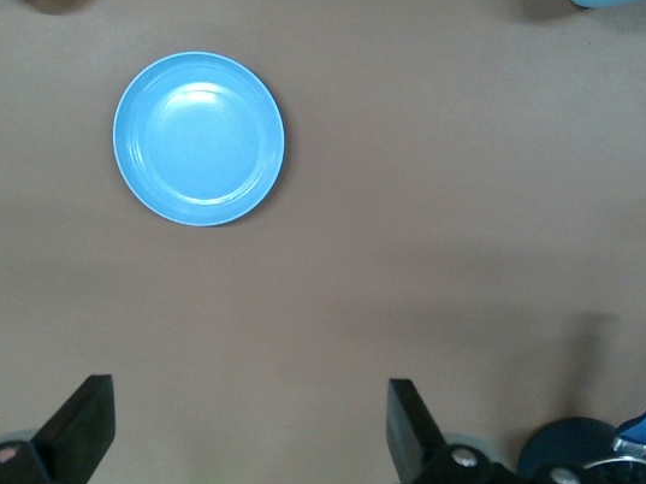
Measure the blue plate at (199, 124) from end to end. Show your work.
True size ≈ 20.0 cm
Opposite edges: (198, 52), (198, 225)
Size in the image = 225 − 52 = 173 px
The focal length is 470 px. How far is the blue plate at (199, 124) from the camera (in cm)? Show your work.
Distance = focal length × true size ÷ size in the image = 470 × 20.0 ÷ 173 = 54.3 cm
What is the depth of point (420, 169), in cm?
55.3
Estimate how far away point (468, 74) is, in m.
0.530
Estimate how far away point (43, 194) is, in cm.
57.6
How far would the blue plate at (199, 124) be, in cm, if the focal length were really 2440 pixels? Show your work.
Distance = focal length × true size ÷ size in the image = 2440 × 20.0 ÷ 173 = 282.1 cm
